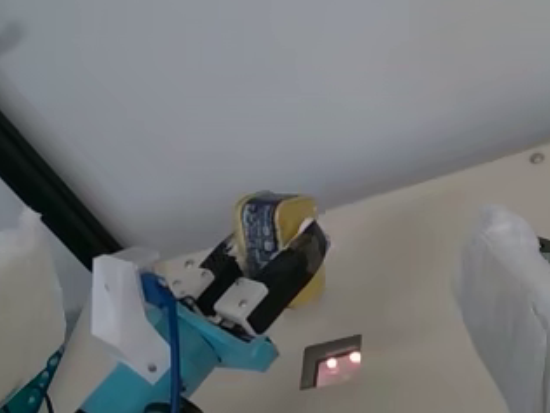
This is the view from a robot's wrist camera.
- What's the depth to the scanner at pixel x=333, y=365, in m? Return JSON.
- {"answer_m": 0.658}
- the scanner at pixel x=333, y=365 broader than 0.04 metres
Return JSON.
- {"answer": true}
